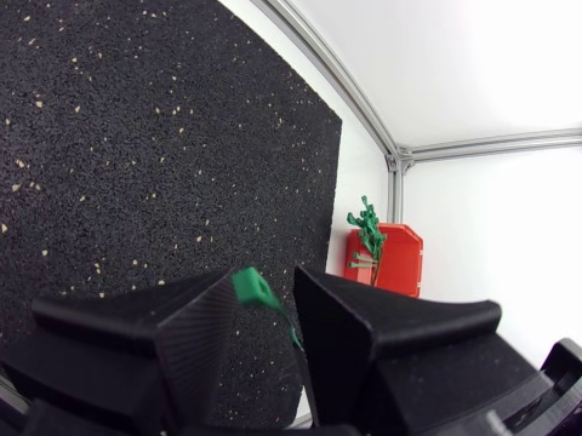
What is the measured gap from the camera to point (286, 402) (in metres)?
0.375

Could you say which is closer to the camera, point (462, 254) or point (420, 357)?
point (420, 357)

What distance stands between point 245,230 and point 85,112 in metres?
0.214

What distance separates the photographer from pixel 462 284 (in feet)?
2.070

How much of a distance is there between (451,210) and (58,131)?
855 millimetres

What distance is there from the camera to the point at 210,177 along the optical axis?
277 mm

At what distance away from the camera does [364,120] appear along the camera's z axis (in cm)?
65.4

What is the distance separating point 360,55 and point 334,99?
4.63 inches

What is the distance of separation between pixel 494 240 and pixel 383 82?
51.0 centimetres

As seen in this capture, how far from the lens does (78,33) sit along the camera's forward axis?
0.481 ft

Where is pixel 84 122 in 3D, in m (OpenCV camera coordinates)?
(-0.168, -0.076, 0.168)

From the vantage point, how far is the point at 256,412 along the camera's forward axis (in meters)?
0.320

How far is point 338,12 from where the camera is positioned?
0.397m

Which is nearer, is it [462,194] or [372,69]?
[372,69]

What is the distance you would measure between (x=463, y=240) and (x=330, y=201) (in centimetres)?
46.6

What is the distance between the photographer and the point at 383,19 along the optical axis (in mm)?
392

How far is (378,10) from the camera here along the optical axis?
373 millimetres

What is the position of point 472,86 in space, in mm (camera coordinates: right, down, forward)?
(438, -295, 491)

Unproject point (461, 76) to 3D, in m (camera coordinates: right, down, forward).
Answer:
(0.397, -0.306, 0.476)

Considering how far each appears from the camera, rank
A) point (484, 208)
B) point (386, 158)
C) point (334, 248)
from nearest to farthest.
point (334, 248) → point (484, 208) → point (386, 158)

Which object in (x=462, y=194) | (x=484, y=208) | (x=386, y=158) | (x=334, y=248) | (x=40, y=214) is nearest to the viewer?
(x=40, y=214)

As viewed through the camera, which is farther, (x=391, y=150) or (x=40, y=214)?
(x=391, y=150)

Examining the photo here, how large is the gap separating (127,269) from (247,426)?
0.286m
